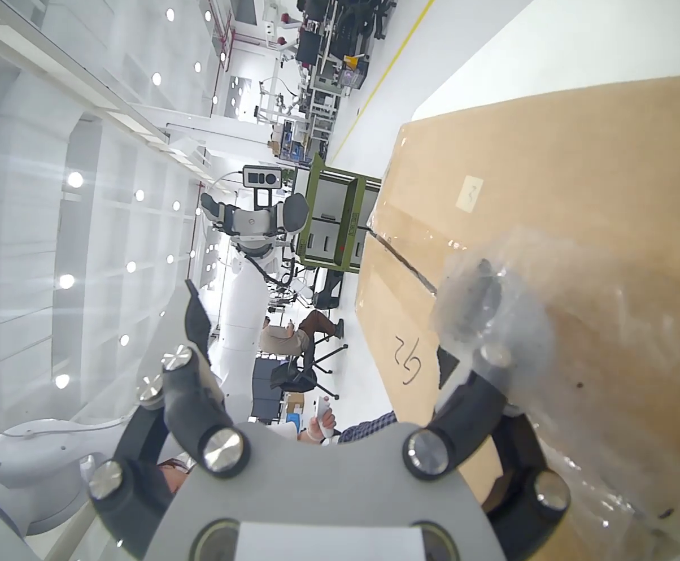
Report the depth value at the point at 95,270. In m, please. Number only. 4.19
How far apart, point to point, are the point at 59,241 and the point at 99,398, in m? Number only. 2.77
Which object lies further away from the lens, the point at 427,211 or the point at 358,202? point at 358,202
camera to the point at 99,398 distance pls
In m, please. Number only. 4.49
